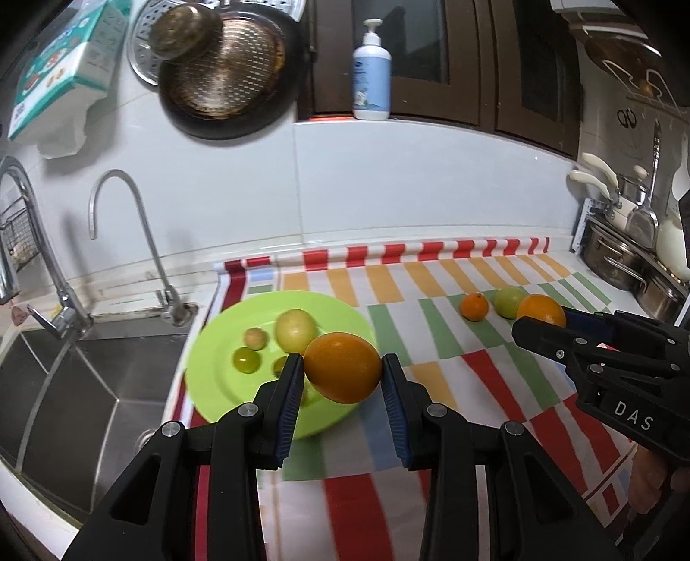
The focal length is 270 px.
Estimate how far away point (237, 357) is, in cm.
26.2
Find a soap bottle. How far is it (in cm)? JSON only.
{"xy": [362, 96], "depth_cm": 32.6}
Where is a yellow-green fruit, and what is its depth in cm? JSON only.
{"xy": [296, 328], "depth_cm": 27.6}
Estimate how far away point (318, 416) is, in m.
0.220
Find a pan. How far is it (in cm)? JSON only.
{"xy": [226, 92], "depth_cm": 24.7}
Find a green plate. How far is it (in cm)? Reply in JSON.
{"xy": [216, 386], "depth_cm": 24.7}
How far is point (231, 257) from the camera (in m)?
0.424
